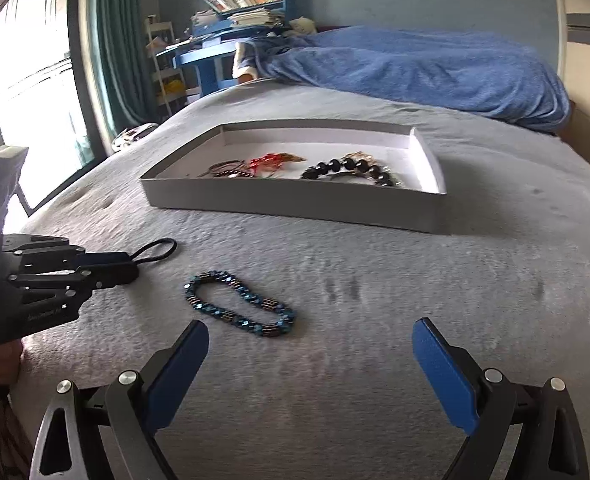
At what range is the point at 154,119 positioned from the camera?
1735 millimetres

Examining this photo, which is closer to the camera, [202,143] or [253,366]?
[253,366]

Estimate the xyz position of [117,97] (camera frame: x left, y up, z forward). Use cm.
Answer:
(130.2, 104.7, 136.1)

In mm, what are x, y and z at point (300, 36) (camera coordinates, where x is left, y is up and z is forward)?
(-13, 1080, 1072)

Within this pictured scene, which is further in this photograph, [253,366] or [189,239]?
[189,239]

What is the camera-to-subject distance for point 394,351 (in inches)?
4.69

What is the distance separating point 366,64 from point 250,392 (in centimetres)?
105.3

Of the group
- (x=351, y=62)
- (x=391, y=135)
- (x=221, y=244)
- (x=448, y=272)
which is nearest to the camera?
(x=448, y=272)

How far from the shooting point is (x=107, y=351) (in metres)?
0.124

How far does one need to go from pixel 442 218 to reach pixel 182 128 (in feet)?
1.822

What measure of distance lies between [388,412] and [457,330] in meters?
0.064

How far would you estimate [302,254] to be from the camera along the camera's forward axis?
18.3 centimetres

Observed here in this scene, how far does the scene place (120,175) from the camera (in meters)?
0.358

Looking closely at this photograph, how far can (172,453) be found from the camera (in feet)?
0.264

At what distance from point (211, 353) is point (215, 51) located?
5.629ft

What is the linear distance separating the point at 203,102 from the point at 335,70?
0.528 metres

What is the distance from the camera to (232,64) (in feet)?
5.532

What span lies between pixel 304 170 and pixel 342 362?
0.718 ft

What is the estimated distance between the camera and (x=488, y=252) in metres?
0.166

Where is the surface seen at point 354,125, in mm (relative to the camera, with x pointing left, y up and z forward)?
(-79, 157, 325)

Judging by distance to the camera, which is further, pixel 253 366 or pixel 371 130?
pixel 371 130

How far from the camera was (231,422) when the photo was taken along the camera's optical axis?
9.6 cm

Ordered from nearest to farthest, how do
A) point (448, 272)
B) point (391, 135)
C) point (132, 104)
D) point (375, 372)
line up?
point (375, 372)
point (448, 272)
point (391, 135)
point (132, 104)
